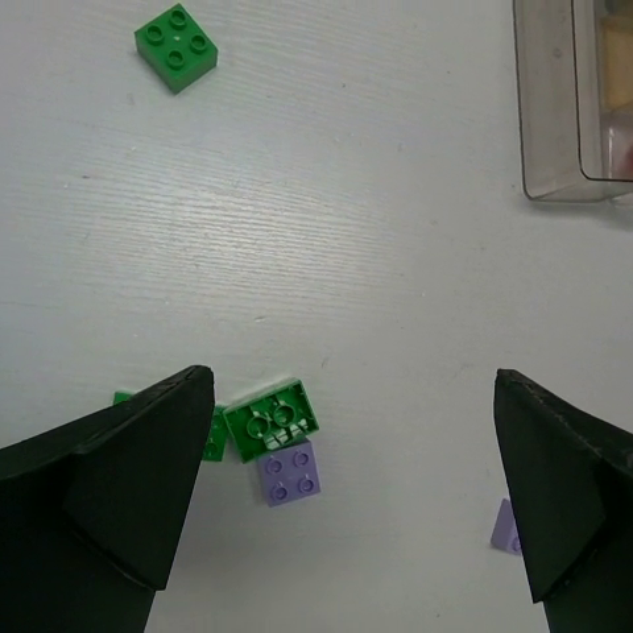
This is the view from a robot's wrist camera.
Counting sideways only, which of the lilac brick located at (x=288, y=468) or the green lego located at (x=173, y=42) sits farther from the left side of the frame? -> the lilac brick
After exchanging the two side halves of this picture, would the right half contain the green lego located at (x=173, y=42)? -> yes
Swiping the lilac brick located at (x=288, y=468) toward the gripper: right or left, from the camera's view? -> right
